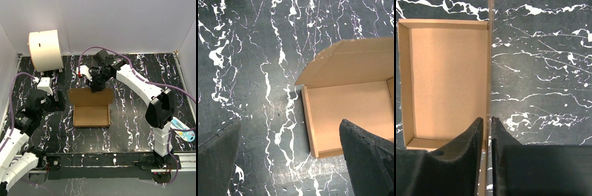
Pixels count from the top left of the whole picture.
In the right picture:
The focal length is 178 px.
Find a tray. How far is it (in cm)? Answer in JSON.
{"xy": [446, 81], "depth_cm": 29.8}
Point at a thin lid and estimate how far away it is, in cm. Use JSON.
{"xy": [489, 61], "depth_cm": 29.4}
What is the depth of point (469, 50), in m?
0.29
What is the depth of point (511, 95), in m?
0.31
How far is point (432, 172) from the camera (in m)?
0.04
